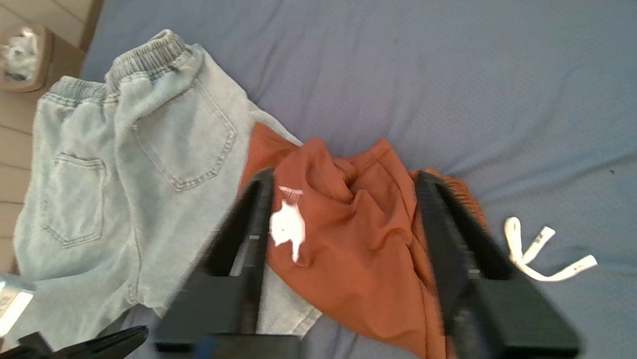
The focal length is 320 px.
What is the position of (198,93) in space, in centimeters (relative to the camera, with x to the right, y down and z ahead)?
(-19.1, -13.7, 50.5)

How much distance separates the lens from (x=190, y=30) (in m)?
0.575

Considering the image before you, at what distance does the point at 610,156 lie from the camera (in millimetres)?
413

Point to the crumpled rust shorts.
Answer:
[358,249]

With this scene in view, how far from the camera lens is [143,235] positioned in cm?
45.4

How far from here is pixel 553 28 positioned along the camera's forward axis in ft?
1.475

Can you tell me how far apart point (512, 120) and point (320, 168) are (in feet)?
0.908

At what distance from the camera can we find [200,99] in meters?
0.503

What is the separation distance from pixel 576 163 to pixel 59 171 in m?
0.757

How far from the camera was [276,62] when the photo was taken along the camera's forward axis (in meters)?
0.526

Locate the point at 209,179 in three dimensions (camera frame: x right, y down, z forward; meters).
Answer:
(-0.160, -0.002, 0.468)

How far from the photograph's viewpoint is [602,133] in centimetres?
41.9

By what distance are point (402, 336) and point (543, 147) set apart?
1.022 ft

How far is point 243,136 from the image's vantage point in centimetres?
48.9

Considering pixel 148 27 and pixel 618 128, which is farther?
pixel 148 27

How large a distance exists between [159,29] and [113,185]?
1.005 ft

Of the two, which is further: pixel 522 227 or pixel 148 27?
pixel 148 27
